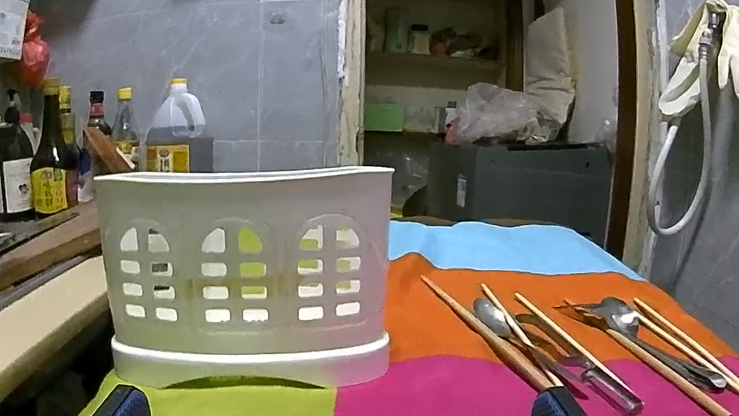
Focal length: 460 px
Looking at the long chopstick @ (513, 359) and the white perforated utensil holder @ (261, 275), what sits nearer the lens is the white perforated utensil holder.
